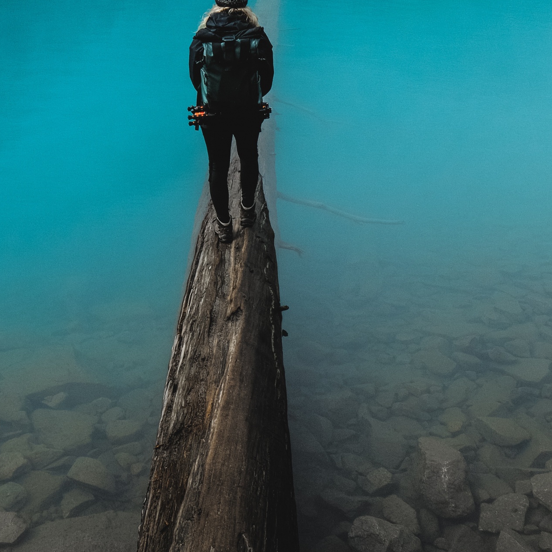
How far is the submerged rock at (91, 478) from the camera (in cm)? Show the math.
Edge pixels: (71, 466), (114, 492)
Actual size ~ 37.0 cm
Size in the image = sqrt((114 - 71)**2 + (492 - 466)**2) = 50 px
Focal length ~ 710 px
Depth = focal length * actual size / size in the image = 710 * 37.0 / 50 = 525.4 cm
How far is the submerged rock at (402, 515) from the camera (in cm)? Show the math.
Edge pixels: (382, 499), (419, 534)
Actual size ~ 34.5 cm
Size in the image = sqrt((419 - 382)**2 + (534 - 499)**2) = 51 px
Depth = focal length * actual size / size in the image = 710 * 34.5 / 51 = 480.3 cm
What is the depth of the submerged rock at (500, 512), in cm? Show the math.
Edge pixels: (480, 511), (526, 511)
Actual size ~ 31.1 cm
Size in the image = 526 - 480 = 46 px
Depth = focal length * actual size / size in the image = 710 * 31.1 / 46 = 480.0 cm
